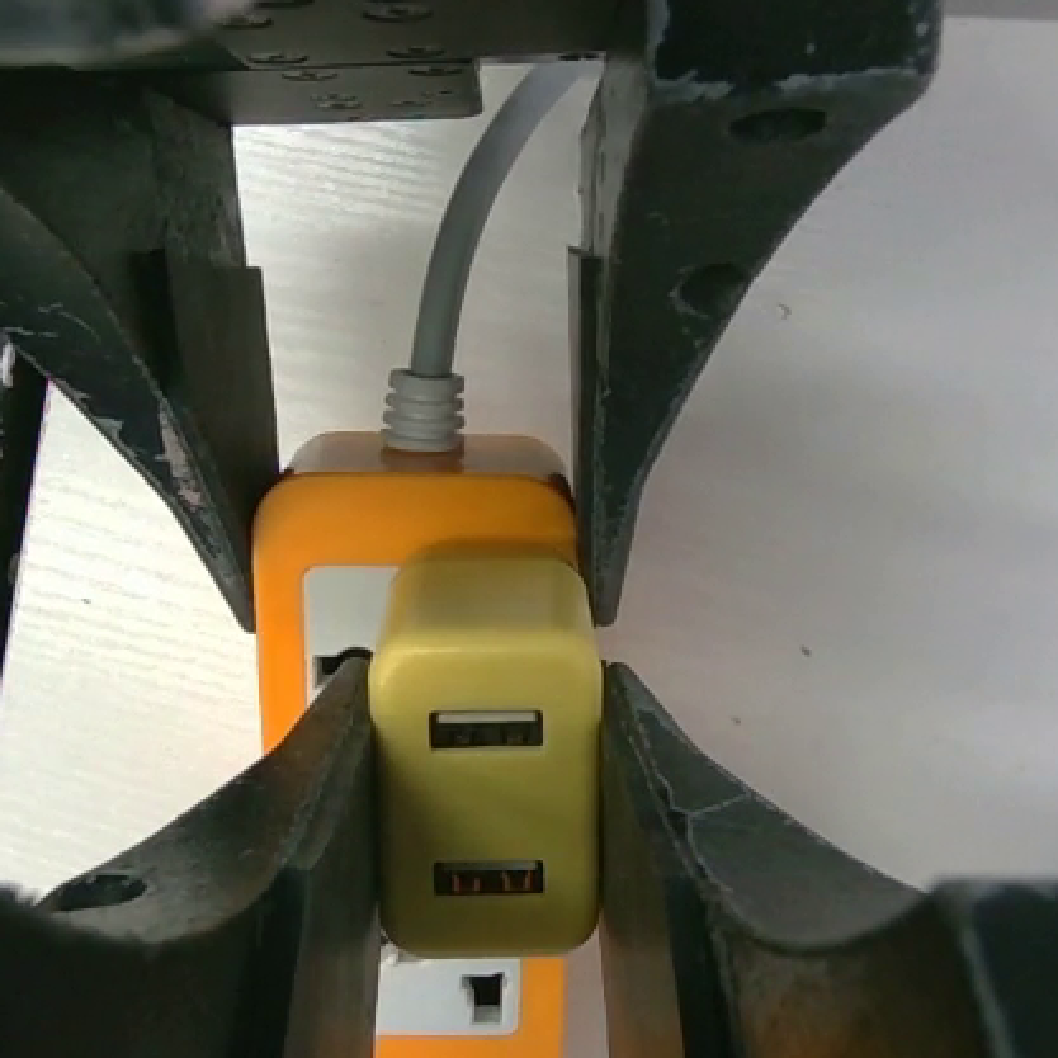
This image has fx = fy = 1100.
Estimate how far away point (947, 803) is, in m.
0.230
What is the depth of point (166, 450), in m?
0.141
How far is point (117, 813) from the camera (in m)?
0.248
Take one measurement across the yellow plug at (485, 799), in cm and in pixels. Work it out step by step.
Actual span: about 4.7 cm
Opposite edges: (485, 559), (485, 955)
Apparent span = 955 - 559 = 396 px
